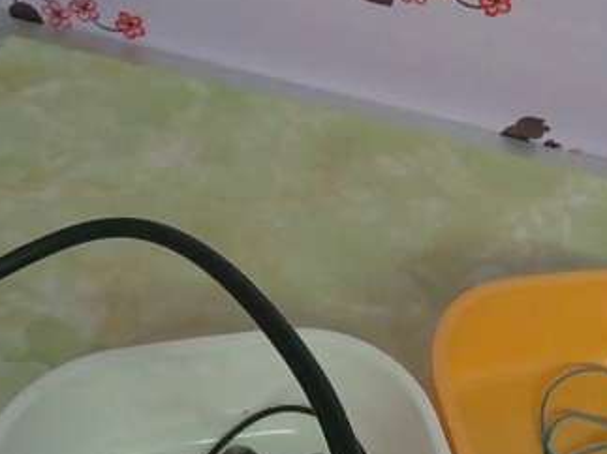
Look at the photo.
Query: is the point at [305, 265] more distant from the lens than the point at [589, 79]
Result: No
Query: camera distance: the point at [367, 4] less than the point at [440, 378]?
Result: No
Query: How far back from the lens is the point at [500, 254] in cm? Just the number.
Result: 42.4
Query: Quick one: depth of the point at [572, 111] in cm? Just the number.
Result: 50.1
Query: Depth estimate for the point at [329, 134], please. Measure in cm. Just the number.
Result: 47.4
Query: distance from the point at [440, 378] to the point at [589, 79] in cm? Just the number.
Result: 28.5
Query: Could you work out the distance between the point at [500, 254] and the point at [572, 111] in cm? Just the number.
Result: 14.1
